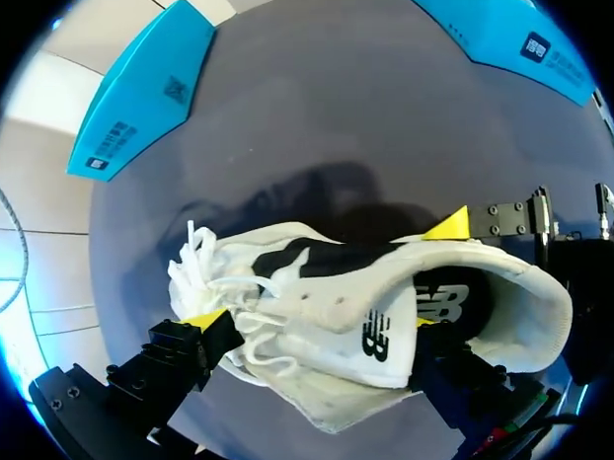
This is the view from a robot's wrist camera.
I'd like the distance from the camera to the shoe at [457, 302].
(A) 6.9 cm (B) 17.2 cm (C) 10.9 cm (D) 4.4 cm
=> (C)
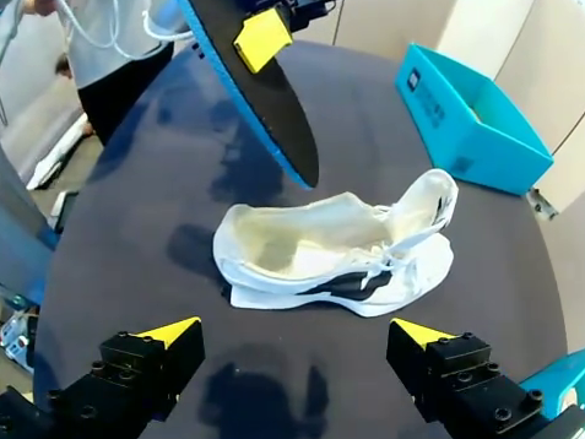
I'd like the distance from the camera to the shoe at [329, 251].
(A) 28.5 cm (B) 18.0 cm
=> (A)
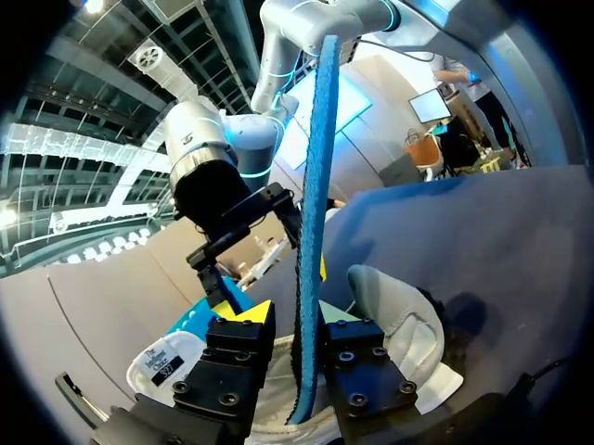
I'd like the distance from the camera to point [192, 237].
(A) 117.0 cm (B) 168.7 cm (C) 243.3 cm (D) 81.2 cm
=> (C)
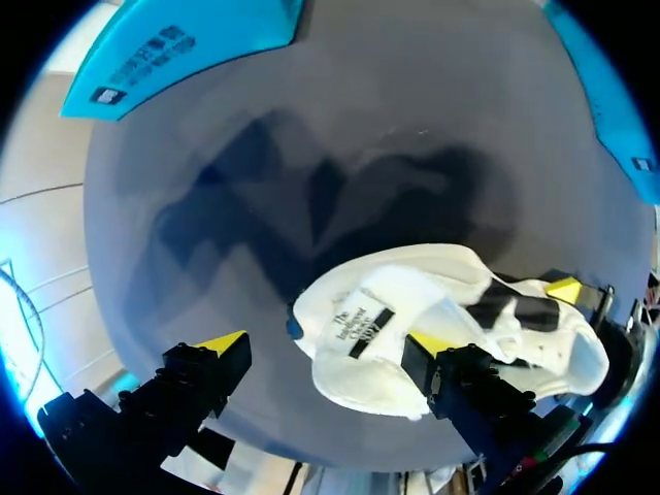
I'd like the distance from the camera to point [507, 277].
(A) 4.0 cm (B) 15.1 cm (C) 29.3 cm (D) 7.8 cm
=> (B)
